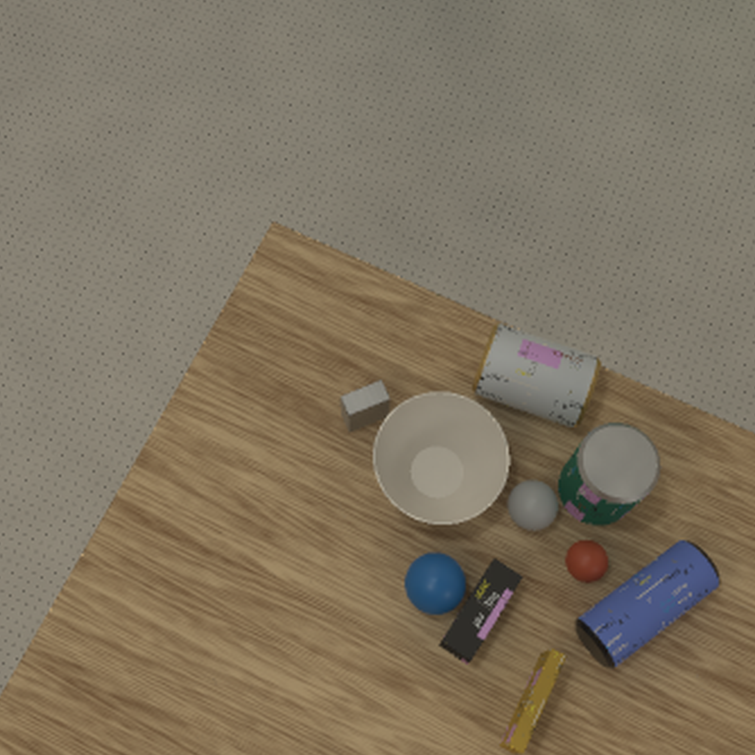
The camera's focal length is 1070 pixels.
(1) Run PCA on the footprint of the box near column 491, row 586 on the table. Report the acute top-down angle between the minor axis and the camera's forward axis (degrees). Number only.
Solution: 56
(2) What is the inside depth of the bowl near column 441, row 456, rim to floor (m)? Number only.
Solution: 0.06
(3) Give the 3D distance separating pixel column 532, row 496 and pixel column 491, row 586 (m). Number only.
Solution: 0.09
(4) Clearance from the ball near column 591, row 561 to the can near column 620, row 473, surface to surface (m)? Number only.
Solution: 0.02
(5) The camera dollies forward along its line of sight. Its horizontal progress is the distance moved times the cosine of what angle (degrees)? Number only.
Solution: 71
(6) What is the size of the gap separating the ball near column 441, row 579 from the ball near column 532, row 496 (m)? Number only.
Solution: 0.07
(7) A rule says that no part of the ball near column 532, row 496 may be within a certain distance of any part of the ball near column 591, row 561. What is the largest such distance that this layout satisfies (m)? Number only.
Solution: 0.03
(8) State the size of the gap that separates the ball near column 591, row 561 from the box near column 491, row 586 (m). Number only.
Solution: 0.05
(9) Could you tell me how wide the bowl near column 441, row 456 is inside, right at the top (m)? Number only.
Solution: 0.12
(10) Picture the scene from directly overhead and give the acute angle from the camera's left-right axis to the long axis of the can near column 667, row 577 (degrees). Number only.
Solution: 35
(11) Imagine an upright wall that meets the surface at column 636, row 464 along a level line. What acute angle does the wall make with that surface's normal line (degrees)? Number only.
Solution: 0
